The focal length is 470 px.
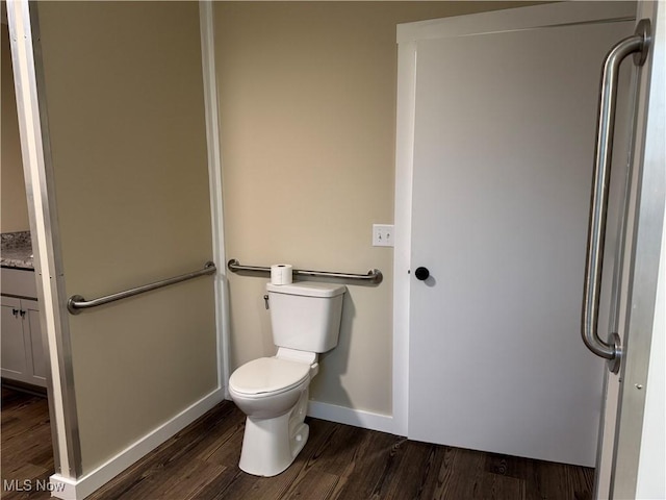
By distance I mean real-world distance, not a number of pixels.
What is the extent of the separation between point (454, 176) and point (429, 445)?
1.31 meters

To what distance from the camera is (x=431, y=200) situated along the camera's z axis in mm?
2107

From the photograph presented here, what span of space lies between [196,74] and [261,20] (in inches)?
17.3

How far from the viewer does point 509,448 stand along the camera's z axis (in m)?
2.17

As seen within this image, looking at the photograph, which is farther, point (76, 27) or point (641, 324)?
point (76, 27)

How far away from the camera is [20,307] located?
2.61 meters

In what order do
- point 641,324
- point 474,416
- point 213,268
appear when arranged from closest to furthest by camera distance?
point 641,324 → point 474,416 → point 213,268

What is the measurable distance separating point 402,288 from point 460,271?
295 millimetres

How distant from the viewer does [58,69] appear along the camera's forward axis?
1757mm

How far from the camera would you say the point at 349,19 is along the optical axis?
7.14 ft

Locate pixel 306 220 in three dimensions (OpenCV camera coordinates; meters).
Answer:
(-0.14, -0.15, 2.41)

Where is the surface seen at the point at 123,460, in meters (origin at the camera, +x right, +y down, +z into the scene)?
(-0.94, 0.95, 2.09)

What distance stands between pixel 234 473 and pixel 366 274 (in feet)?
3.59

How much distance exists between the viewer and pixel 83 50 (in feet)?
6.07

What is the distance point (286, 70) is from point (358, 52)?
0.38 meters

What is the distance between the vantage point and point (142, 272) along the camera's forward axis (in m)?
2.17

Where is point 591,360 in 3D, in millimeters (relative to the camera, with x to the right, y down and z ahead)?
(1104, 473, 1988)

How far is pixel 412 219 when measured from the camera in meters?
2.15

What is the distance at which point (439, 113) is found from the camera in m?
2.04

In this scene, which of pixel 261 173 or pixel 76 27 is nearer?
pixel 76 27

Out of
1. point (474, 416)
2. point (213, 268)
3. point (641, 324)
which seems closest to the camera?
point (641, 324)

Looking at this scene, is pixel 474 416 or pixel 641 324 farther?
pixel 474 416

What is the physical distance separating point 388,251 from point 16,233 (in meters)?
2.48
